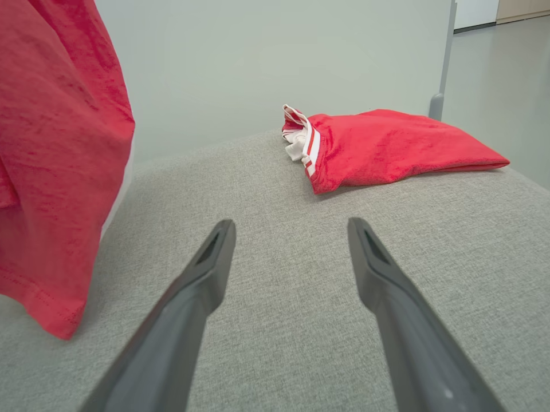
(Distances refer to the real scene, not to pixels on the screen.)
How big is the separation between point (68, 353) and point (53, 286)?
47 millimetres

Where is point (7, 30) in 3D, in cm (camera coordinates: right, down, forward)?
(-14.8, -9.8, 14.9)

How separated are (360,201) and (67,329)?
25.1 cm

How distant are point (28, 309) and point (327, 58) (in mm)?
742

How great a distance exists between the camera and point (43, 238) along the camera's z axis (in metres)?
0.180

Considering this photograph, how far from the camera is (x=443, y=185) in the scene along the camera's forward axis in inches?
10.72

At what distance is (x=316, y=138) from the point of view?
30.1 centimetres

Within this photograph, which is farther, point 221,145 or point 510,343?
point 221,145

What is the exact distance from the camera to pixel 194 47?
0.629m

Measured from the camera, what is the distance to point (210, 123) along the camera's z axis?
2.394 feet

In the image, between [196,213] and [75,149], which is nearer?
[75,149]

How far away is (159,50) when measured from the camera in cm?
61.8

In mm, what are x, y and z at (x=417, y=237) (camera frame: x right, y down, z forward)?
(115, 26, 225)

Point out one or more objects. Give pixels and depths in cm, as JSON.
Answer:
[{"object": "red garment", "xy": [46, 143], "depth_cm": 16.9}]

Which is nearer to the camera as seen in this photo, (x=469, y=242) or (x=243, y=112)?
(x=469, y=242)

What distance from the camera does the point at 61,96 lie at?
0.571 feet

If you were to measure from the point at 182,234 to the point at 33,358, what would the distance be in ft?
0.444

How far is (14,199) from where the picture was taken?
0.566 feet
